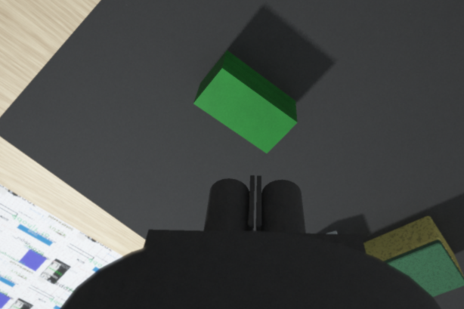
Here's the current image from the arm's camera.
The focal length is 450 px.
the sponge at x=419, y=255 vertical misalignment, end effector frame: 23.2 cm down
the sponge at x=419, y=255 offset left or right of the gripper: 15.1 cm to the right
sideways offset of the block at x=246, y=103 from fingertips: 0.9 cm to the left
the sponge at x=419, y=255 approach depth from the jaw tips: 19.6 cm
